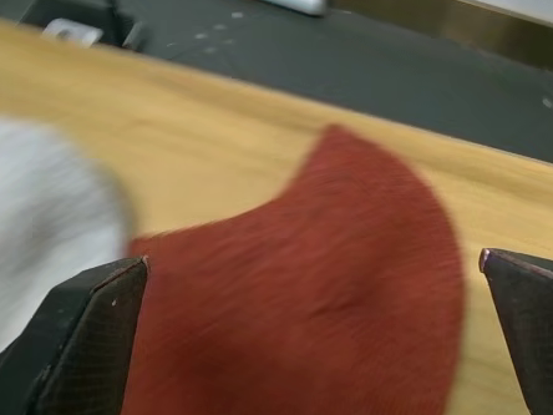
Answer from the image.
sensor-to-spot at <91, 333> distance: 7 cm
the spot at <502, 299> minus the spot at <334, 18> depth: -90 cm
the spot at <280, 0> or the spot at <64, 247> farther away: the spot at <280, 0>
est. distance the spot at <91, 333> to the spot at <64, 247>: 9 cm
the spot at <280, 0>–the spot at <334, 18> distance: 12 cm
